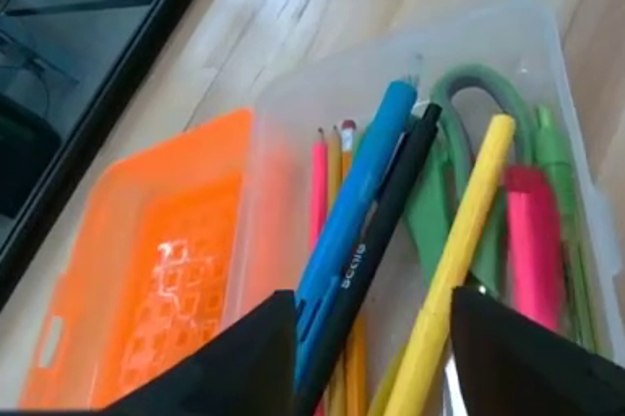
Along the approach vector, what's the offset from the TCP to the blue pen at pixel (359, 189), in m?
0.104 m.
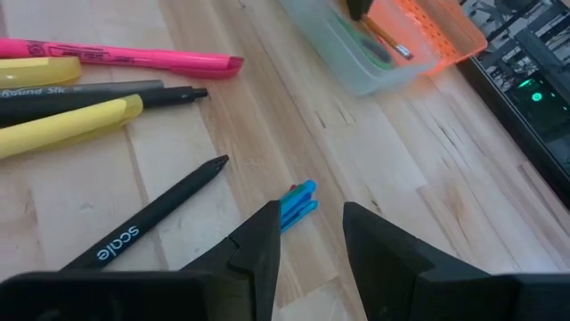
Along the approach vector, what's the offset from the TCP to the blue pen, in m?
0.059 m.
